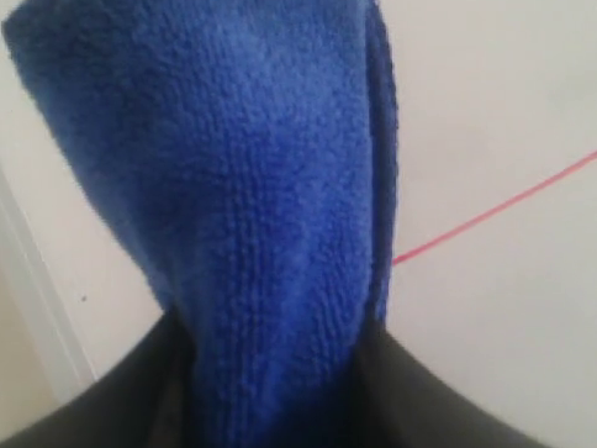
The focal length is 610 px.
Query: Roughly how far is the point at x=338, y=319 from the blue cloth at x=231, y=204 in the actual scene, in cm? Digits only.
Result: 2.6
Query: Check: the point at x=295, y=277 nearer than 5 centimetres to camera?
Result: no
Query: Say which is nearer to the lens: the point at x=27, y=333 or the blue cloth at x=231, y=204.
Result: blue cloth at x=231, y=204
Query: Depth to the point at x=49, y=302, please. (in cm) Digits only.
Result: 19.8
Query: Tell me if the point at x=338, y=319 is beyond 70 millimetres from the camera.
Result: yes
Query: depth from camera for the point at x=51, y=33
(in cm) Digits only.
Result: 8.9
